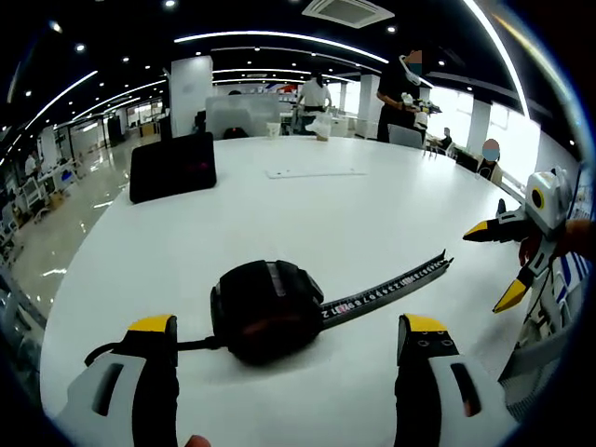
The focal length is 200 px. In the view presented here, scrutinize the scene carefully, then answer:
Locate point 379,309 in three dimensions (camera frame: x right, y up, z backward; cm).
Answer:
(9.9, -9.4, -19.7)

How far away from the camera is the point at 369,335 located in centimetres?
17.1

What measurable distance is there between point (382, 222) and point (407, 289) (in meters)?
0.16

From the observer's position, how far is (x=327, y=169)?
568 mm

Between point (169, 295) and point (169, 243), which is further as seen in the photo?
point (169, 243)

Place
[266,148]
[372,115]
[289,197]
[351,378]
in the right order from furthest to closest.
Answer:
1. [372,115]
2. [266,148]
3. [289,197]
4. [351,378]

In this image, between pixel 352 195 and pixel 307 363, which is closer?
pixel 307 363

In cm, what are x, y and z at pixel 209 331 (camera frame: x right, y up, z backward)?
(-8.4, -10.4, -16.5)

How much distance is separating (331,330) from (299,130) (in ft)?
10.09

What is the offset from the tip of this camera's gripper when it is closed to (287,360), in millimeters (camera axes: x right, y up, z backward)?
(-9, -63, -35)

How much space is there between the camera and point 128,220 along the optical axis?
0.31 meters

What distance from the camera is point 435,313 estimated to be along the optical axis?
0.602 feet

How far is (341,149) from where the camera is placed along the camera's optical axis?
82.4cm

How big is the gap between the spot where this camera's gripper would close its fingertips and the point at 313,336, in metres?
0.07

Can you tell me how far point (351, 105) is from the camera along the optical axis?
5.49 metres

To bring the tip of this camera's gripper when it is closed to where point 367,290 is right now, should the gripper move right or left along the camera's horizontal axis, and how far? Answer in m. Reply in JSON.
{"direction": "right", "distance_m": 0.084}

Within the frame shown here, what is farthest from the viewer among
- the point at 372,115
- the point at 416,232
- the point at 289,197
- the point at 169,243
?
the point at 372,115

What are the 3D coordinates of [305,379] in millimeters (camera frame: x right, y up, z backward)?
(11, -134, -136)

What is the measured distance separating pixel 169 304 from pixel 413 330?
23.4 centimetres

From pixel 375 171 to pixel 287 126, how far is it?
2821 mm

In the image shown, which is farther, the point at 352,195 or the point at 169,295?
the point at 352,195

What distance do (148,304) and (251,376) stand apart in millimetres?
148

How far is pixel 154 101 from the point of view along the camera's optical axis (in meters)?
3.40

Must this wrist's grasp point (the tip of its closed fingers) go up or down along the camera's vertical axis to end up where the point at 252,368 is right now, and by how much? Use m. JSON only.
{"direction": "down", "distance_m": 0.067}

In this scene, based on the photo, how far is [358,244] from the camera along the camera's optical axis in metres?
0.29

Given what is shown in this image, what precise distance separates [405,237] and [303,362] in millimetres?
272

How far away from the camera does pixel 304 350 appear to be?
0.16 metres
